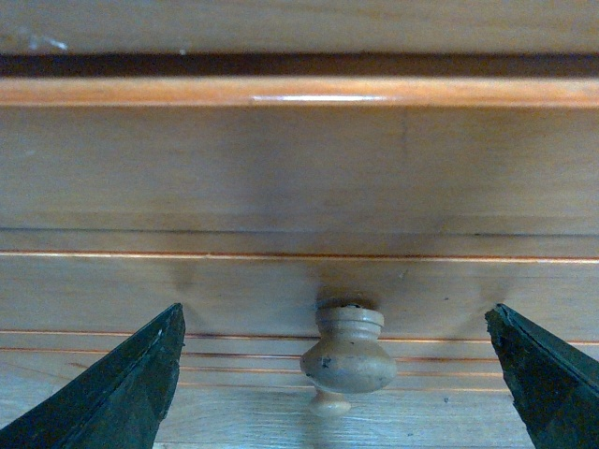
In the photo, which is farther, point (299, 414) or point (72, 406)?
point (299, 414)

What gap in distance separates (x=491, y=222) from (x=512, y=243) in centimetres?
1.1

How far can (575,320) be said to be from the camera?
4.13 inches

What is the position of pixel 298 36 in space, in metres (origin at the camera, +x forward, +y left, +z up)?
(0.039, 0.000, 0.020)

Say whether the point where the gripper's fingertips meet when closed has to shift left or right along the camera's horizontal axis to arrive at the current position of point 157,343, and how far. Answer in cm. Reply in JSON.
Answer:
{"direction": "left", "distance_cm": 3.9}

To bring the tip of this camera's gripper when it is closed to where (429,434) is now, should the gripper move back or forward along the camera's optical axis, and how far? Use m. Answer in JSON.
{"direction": "forward", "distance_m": 0.266}

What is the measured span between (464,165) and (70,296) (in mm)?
98

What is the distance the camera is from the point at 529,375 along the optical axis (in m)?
0.08

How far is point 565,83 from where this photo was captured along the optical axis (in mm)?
42

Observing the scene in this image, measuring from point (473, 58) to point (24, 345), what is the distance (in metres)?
0.18

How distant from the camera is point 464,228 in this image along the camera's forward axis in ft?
0.21

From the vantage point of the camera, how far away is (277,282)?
0.09 metres

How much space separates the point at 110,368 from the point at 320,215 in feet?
0.17

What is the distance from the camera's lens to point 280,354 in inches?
5.87

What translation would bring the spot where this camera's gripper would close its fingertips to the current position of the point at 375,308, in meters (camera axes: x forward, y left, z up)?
(0.000, -0.013, 0.001)

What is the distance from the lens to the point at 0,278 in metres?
0.09

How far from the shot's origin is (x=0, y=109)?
0.155 ft

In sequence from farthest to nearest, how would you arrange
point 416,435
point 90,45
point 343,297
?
point 416,435, point 343,297, point 90,45

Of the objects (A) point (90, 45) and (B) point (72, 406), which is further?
(B) point (72, 406)

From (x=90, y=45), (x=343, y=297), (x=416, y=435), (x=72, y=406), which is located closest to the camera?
(x=90, y=45)

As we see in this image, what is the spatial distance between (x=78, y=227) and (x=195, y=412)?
0.37m

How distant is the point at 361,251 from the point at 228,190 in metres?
0.03

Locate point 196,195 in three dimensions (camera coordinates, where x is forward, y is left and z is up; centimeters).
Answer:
(5.8, 1.6, 0.5)

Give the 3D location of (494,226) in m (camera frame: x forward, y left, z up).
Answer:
(0.064, -0.033, 0.000)

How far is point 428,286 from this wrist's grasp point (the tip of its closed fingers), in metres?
0.03

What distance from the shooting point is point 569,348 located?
0.08 metres

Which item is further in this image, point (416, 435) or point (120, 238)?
point (416, 435)
